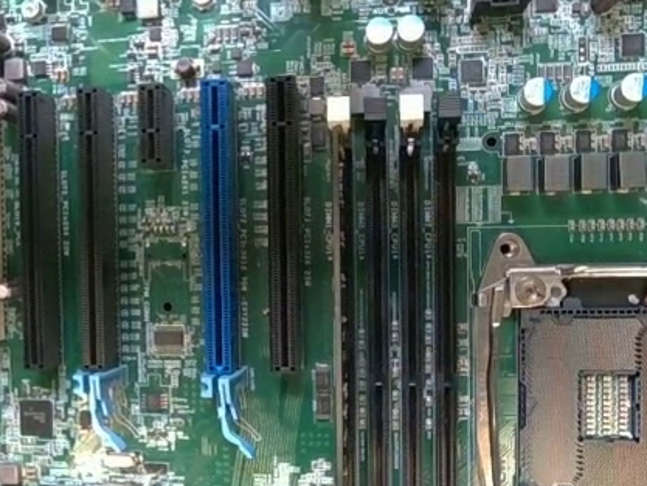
Query: How far back from the lens is the white latches @ [339, 111] (centimeters)?
Result: roughly 17.6 centimeters
Query: Compute the depth of the point at [363, 236] in camera coordinates. (Unit: centimeters)
Result: roughly 19.0 centimeters
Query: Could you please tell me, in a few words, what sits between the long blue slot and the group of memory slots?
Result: A long black expansion slot
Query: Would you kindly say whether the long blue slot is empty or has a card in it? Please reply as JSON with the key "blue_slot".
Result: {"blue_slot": "empty"}
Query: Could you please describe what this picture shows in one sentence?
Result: It shows a close view of a green computer motherboard with black and blue expansion slots on the left, upright memory slots in the middle, and part of a processor socket at the lower right.
